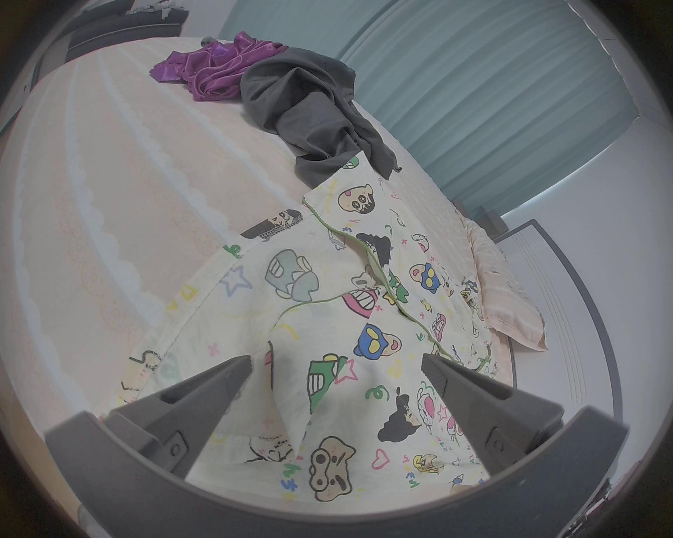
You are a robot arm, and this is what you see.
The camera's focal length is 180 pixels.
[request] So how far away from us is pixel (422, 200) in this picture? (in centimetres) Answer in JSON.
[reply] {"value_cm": 51.9}
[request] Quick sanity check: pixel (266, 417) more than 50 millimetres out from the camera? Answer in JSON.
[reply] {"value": true}
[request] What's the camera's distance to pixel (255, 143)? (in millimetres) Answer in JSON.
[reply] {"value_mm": 185}
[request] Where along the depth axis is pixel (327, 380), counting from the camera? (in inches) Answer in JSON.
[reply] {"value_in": 4.7}
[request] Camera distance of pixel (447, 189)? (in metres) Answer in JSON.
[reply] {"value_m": 1.256}
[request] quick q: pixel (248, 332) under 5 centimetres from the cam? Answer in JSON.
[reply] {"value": false}
